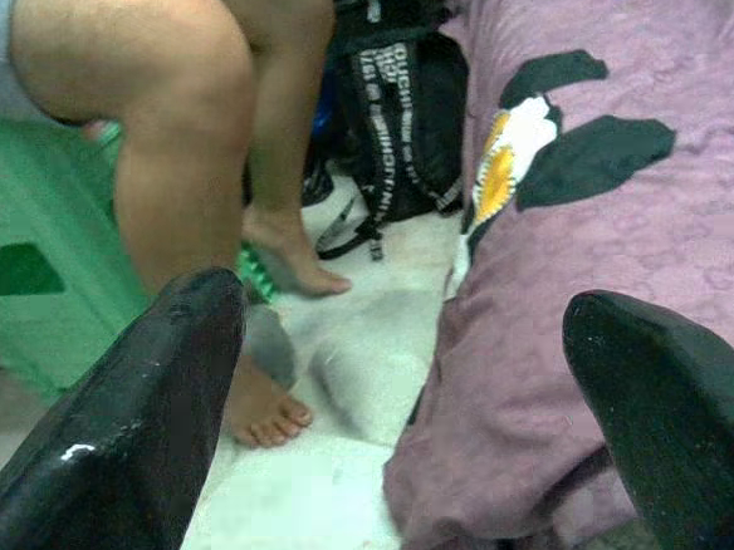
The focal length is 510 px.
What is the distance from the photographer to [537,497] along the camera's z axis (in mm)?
205

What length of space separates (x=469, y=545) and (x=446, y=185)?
0.821m

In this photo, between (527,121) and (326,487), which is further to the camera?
(326,487)

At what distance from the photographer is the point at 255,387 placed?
2.444 feet

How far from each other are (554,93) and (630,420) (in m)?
0.384

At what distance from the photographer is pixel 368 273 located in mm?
985

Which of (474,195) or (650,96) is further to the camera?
(474,195)

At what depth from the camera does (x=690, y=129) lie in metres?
0.291

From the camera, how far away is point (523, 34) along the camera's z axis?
21.89 inches

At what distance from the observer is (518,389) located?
226 mm

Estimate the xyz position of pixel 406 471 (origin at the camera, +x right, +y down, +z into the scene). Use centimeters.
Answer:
(4.3, 21.4, 55.5)

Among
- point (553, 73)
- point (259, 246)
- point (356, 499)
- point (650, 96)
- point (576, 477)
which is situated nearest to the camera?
point (576, 477)

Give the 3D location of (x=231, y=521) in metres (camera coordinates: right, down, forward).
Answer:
(-0.179, 0.327, 0.680)

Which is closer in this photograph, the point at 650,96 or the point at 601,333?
the point at 601,333

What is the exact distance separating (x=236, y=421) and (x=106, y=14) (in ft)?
1.767

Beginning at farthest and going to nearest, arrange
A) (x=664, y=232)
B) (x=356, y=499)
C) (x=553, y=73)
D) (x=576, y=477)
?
(x=356, y=499) → (x=553, y=73) → (x=664, y=232) → (x=576, y=477)

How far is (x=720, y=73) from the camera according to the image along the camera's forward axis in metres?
0.354

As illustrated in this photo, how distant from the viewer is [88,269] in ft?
2.088

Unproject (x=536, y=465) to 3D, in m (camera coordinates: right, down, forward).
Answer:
(0.069, 0.078, 0.207)

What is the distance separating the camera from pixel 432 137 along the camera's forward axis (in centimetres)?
101.2

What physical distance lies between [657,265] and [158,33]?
0.382 meters

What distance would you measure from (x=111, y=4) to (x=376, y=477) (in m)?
0.588

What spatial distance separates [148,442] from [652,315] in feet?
0.243
